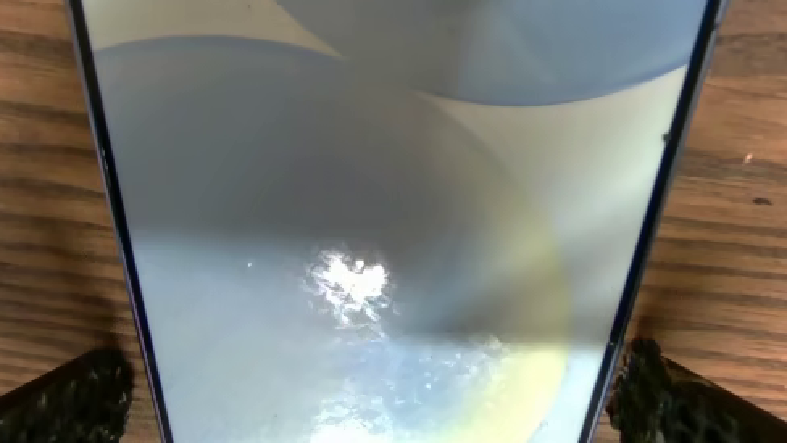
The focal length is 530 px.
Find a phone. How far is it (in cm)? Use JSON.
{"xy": [381, 144], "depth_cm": 7.2}
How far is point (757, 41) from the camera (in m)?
0.070
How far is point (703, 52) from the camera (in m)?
0.068
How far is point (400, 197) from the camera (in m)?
0.076
